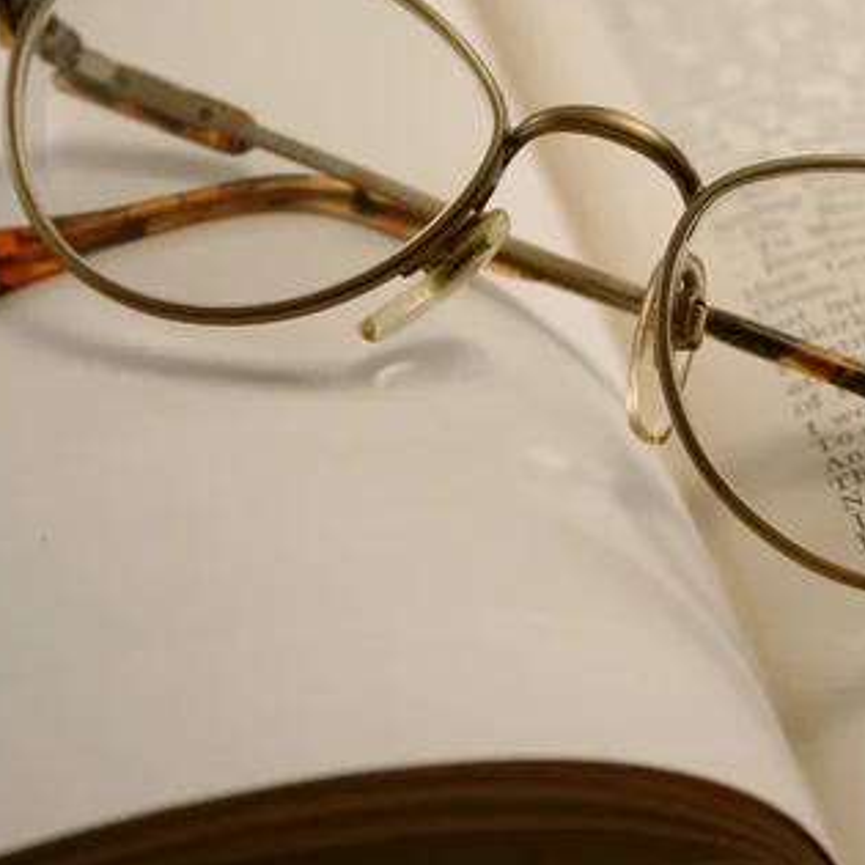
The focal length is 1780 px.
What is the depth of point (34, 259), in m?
0.173
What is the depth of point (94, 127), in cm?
19.1
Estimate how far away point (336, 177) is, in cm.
18.5
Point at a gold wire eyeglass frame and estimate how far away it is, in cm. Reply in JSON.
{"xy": [660, 306], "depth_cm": 16.5}
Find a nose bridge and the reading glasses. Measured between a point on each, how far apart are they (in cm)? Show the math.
Nose bridge: at (610, 133), depth ≈ 16.8 cm
Reading glasses: at (748, 308), depth ≈ 18.2 cm
Offset in the image plane ≈ 2.1 cm
Depth offset = 18.2 − 16.8 = 1.4 cm
Straight-line distance = √(offset in the image plane² + depth offset²) = √(2.1² + 1.4²) = 2.5 cm
